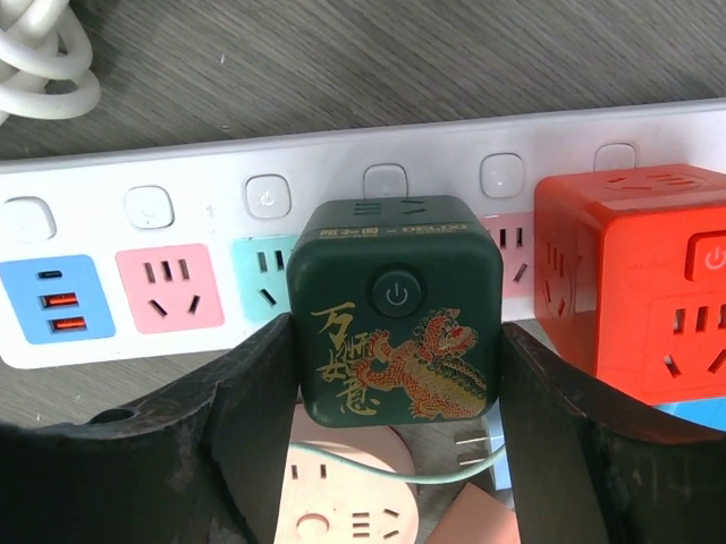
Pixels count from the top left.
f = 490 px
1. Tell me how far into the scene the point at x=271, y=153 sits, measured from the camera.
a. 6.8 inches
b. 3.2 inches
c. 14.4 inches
a
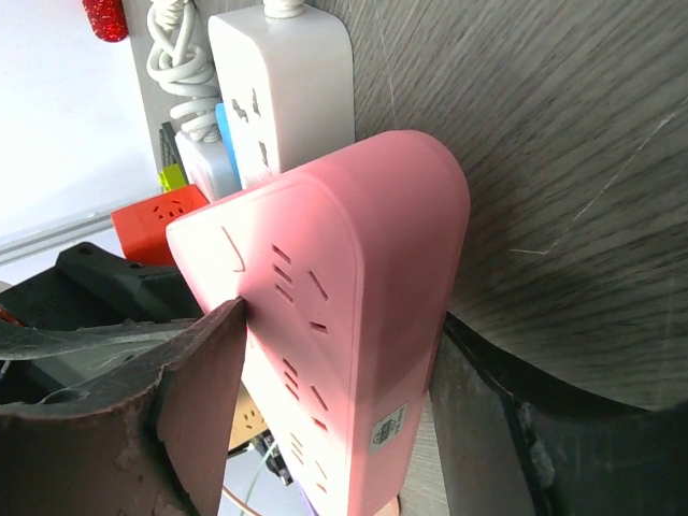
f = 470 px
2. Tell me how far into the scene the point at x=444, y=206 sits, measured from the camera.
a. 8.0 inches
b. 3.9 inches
b
